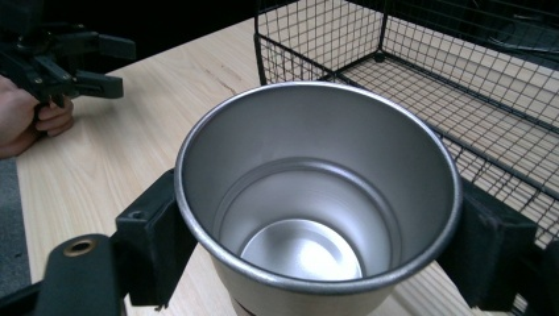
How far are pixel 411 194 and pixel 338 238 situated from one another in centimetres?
4.6

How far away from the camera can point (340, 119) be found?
0.10 meters

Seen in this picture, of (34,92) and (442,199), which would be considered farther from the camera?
(34,92)

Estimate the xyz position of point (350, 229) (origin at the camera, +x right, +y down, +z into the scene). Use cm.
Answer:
(3.1, 3.1, 12.4)

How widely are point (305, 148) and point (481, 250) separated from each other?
6.8 cm

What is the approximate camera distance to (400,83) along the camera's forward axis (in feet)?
1.22

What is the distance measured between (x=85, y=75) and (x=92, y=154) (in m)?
0.10

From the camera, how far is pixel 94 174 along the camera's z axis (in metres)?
0.31

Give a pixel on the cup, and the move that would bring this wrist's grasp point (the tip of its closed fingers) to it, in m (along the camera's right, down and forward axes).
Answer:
(317, 217), offset (0.009, 0.021, 0.021)

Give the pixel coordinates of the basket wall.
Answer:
[317,40]

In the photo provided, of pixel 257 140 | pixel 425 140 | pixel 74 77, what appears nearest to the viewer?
pixel 425 140

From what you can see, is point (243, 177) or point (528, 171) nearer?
point (243, 177)

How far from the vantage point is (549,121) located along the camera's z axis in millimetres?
307

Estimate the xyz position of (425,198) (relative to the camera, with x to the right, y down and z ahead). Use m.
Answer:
(0.044, 0.012, 0.086)

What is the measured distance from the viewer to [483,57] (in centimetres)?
36.2

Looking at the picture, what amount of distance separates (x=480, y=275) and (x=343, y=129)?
0.199 feet

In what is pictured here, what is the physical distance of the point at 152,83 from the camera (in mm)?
428

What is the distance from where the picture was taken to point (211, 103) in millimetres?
383

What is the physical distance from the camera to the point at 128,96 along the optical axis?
1.341 ft
